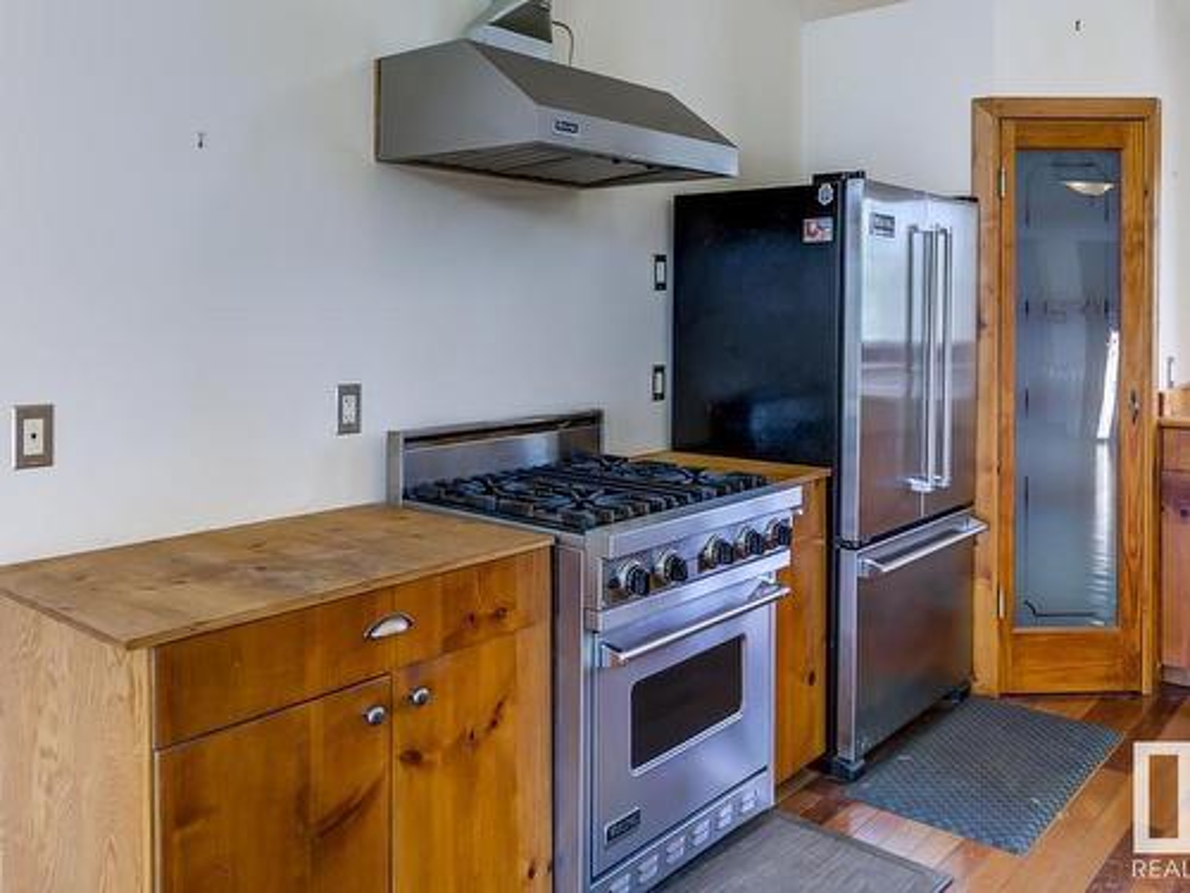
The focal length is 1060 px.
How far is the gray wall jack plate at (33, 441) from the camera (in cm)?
194.1
